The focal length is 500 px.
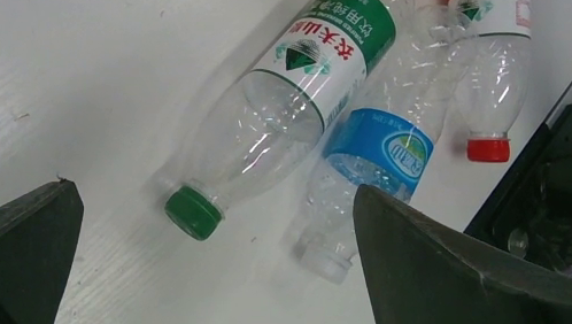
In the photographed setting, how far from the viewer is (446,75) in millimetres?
377

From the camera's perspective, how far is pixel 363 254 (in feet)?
0.469

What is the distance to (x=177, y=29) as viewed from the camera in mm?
319

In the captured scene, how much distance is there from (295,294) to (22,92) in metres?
0.230

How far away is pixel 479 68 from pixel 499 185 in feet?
0.437

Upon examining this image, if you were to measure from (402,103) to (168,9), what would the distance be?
17.3 cm

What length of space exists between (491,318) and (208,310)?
0.915 ft

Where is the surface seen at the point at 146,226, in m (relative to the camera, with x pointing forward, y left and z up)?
(0.307, 0.088, -0.041)

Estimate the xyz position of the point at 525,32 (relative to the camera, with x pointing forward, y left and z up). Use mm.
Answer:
(415, -190, 104)

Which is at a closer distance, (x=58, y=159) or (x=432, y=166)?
(x=58, y=159)

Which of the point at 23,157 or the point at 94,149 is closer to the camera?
the point at 23,157

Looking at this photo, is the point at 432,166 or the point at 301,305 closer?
the point at 301,305

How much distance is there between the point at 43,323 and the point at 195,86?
226 mm

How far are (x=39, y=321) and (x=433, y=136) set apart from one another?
0.986 feet

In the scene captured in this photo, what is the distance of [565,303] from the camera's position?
0.216ft

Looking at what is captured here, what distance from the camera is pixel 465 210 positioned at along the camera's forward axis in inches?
18.45

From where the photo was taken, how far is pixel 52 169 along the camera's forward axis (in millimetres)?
277

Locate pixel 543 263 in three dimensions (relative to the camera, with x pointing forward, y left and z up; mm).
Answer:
(523, -251, -99)

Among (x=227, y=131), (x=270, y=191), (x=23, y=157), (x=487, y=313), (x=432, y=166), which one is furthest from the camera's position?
(x=432, y=166)

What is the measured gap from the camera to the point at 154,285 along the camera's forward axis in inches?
12.20

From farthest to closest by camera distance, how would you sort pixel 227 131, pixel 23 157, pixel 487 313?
pixel 227 131 → pixel 23 157 → pixel 487 313

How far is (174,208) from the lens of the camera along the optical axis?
28.0cm

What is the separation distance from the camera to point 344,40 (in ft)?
1.030
